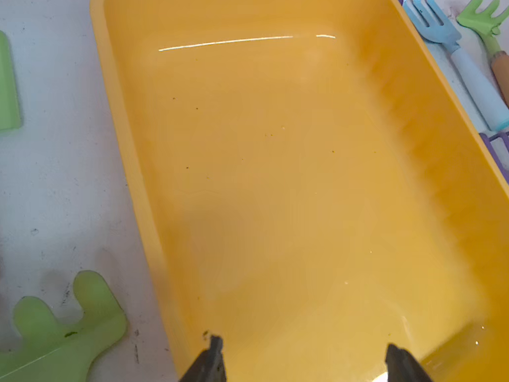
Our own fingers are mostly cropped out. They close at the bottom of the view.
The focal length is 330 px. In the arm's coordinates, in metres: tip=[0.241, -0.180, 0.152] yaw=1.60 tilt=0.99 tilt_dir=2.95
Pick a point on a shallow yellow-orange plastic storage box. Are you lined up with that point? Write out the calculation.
Shallow yellow-orange plastic storage box: at (335, 229)
Spot straight below the gripper: (235, 368)
Gap right in the picture ≈ 0.073 m
Gap up in the picture ≈ 0.093 m
Picture right, in the arm's axes = (cos(yaw), sin(yaw)) = (cos(1.60), sin(1.60)) = (-0.029, 1.000)
Picture up, in the arm's axes = (-sin(yaw), cos(yaw)) = (-1.000, -0.029)
Move = gap right × picture right + gap up × picture up = 0.073 × (-0.029, 1.000) + 0.093 × (-1.000, -0.029) = (-0.095, 0.070) m
New position = tip + move = (0.241, -0.180) + (-0.095, 0.070) = (0.146, -0.110) m
Length of the move = √((-0.095)² + 0.070²) = 0.118 m
Lined up (within 0.02 m)? 0.118 ≥ 0.02, so no
